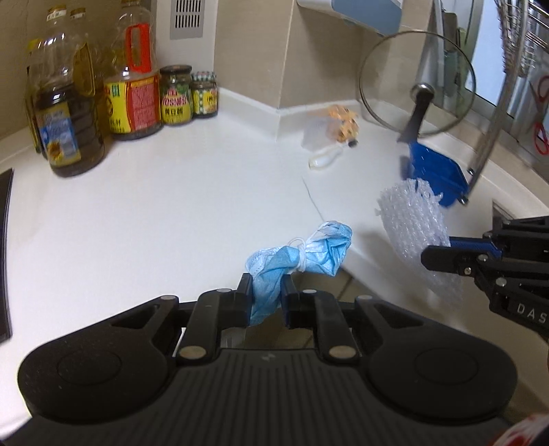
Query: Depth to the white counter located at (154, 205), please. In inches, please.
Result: 12.0 in.
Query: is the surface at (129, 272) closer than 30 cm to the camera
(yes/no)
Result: Yes.
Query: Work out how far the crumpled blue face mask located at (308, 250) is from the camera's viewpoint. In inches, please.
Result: 7.2 in.
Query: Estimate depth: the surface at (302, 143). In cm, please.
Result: 47.4 cm.
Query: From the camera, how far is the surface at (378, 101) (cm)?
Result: 71.2 cm.
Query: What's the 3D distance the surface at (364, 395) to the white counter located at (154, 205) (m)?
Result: 0.314 m.
